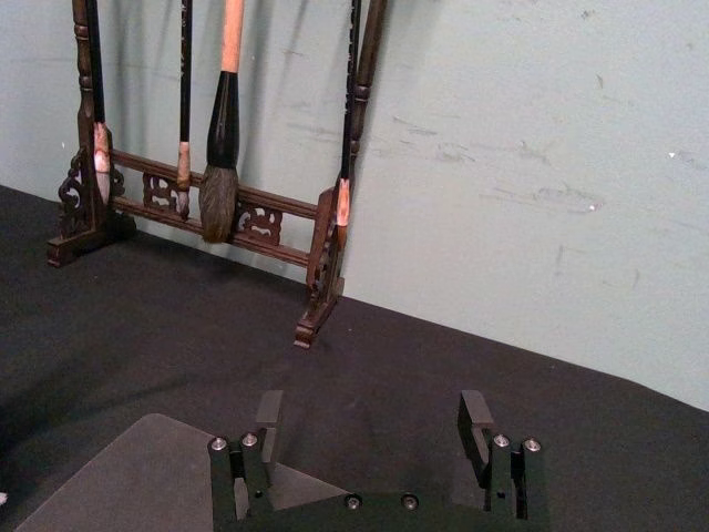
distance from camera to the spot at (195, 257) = 46.5cm
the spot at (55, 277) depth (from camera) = 39.3cm
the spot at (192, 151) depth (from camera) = 44.6cm
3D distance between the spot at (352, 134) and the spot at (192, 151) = 20.4cm
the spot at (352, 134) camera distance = 32.7cm
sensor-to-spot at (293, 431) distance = 28.5cm
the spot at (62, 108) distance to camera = 48.2cm
